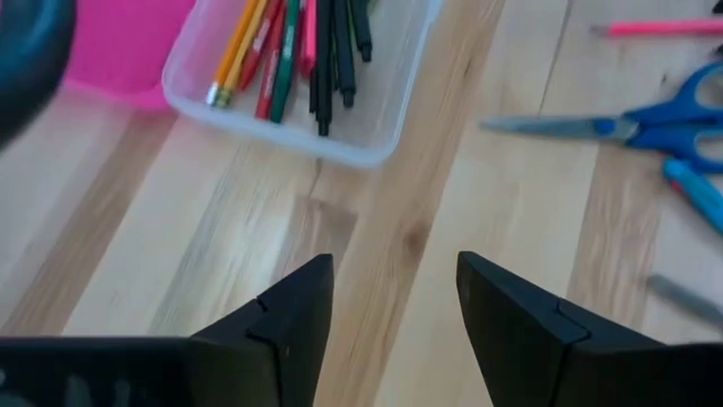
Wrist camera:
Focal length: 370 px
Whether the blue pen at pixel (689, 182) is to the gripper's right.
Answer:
Yes.
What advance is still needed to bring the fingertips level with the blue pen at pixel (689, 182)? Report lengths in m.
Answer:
The blue pen at pixel (689, 182): 0.118 metres.
